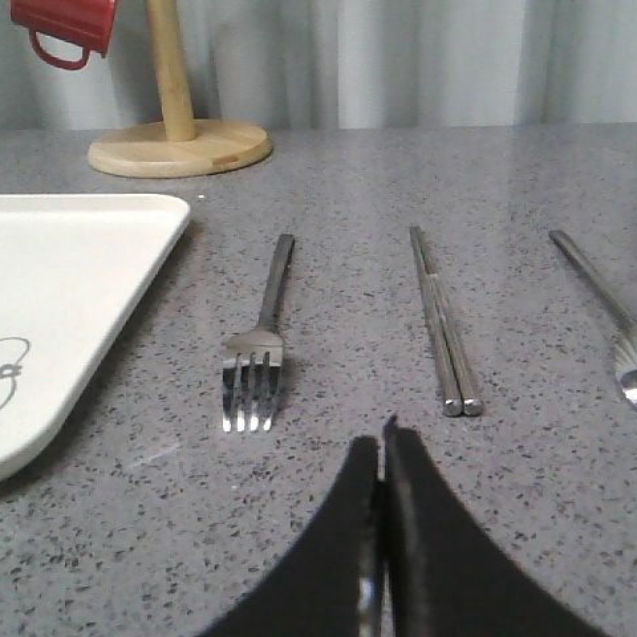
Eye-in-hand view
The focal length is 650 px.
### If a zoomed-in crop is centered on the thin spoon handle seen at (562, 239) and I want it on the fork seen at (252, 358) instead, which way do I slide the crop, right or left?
left

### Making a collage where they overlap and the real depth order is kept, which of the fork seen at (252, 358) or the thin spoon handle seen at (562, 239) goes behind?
the thin spoon handle

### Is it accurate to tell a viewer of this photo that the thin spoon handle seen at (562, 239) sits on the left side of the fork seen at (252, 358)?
no

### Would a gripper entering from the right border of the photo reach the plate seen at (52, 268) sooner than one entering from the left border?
no

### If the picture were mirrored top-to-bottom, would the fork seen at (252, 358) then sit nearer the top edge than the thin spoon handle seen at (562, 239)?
yes

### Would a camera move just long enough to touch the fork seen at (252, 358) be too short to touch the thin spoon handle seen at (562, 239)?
yes

